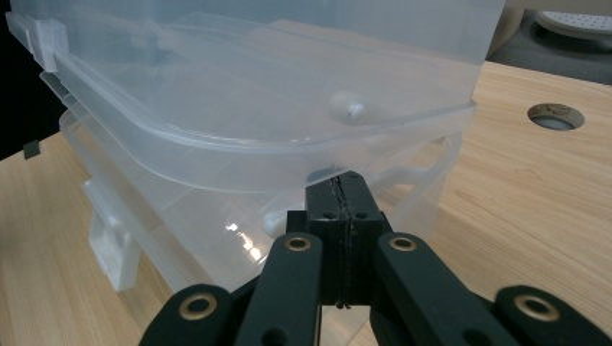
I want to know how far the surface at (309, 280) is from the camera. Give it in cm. 6.2 centimetres
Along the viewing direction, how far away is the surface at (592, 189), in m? 0.264 metres
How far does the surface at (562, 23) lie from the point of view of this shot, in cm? 143.0 centimetres
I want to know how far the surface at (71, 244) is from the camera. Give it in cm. 31.9 centimetres
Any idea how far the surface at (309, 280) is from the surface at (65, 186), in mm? 448 millimetres
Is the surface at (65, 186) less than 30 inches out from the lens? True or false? true
